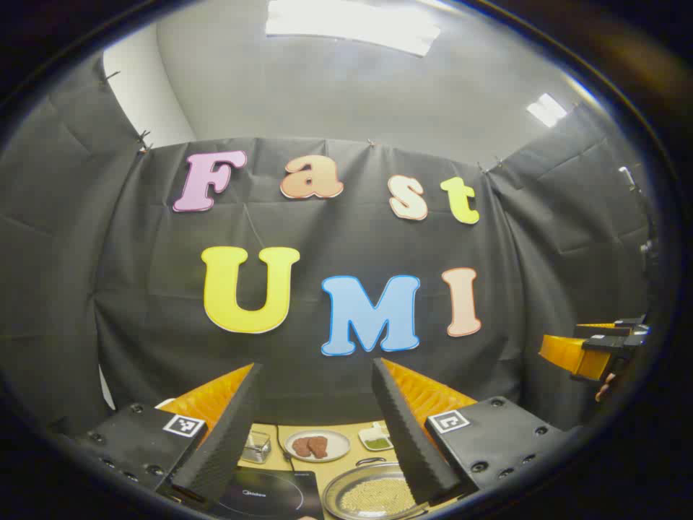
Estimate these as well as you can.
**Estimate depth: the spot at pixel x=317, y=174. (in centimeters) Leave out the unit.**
101.2

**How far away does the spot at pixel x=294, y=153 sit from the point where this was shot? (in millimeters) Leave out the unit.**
1057

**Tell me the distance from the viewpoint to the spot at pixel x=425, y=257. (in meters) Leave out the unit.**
0.955

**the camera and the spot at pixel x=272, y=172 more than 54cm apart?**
Yes.

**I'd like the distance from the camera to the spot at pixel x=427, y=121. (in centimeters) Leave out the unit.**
197.1

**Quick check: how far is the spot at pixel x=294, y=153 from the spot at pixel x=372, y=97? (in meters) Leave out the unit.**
1.545

